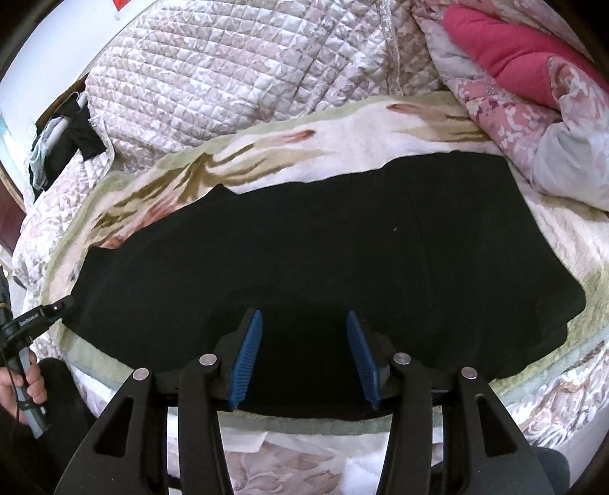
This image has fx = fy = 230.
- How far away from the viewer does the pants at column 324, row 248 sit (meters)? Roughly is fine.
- 0.16 meters
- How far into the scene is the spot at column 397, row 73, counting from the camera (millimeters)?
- 335 millimeters
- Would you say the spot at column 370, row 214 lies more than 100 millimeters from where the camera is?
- Yep
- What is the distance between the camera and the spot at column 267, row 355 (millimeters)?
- 129 millimeters
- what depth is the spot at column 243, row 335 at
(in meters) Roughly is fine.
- 0.09 meters
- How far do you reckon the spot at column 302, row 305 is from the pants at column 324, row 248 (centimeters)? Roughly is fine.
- 4 centimeters
